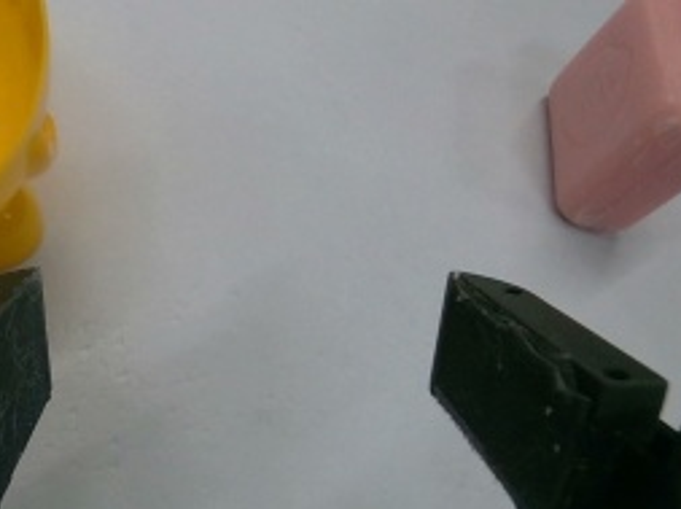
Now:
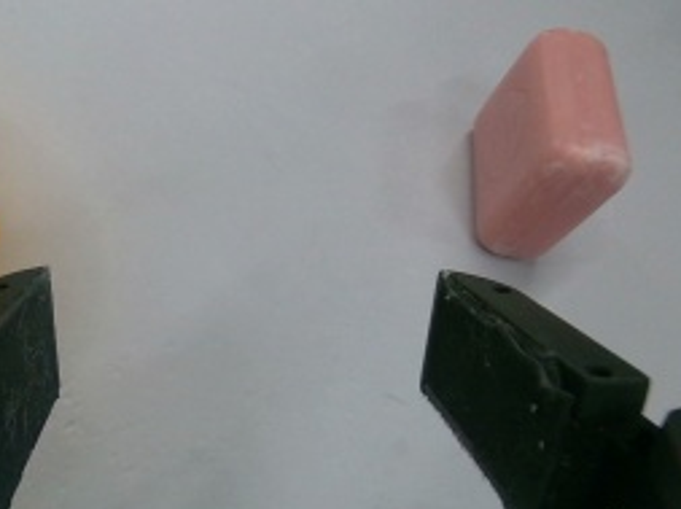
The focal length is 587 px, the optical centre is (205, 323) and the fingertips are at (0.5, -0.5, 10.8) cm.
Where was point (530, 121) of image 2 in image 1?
[635, 77]
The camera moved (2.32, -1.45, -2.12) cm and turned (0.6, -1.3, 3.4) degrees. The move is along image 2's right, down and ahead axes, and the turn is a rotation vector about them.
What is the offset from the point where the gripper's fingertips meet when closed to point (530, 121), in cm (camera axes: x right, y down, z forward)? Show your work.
Same point in image 1: (635, 77)
Lens distortion: small
Corrected for the turn = (635, 77) rotated by (-0.6, 1.3, -3.4) degrees = (638, 54)
Shift in x = 638 - 530 = 108 px
Pixels from centre = 638 - 205 = 433 px
Depth = (focal length × move right - pixels from centre × move ahead) / shift = (587 × 2.32 - 433 × (-2.12)) / 108 = (1361.84 - (-917.96)) / 108 = 2279.8 / 108 = 21.1 cm
Right of the camera = (x - centre x) × depth / focal length = (530 - 205) × 21.1 / 587 = 11.7 cm
Down from the camera = (y - centre y) × depth / focal length = (121 - 323) × 21.1 / 587 = -7.3 cm
Offset = (right, down, depth) - fingertips = (11.7, -7.3, 21.1) - (0.5, -0.5, 10.8) = (11.2, -6.8, 10.3) cm
Between the fingers? no
